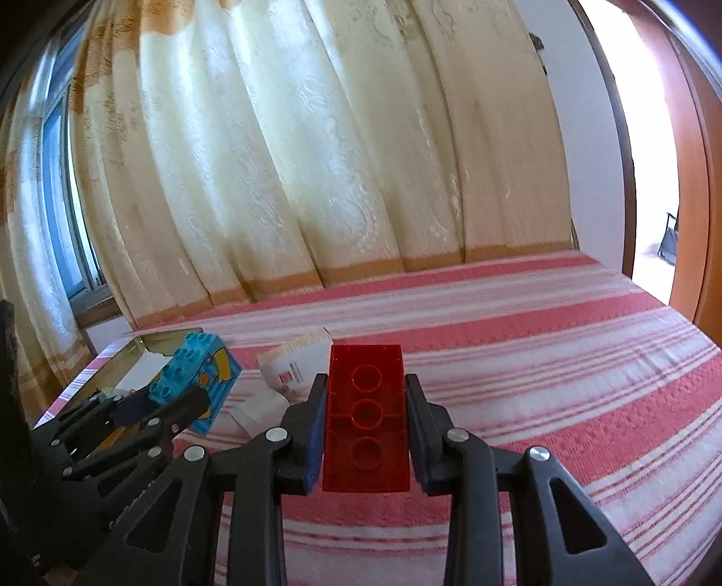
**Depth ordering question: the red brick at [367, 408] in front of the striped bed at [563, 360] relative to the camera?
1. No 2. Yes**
2

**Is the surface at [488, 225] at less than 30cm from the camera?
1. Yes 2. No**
2

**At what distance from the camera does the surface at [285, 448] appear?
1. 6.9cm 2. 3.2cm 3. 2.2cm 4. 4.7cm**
1

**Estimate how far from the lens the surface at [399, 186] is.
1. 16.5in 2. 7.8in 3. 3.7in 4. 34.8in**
1

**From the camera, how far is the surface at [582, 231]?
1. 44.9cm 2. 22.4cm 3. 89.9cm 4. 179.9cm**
1

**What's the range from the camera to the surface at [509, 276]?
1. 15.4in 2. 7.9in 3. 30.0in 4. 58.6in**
1

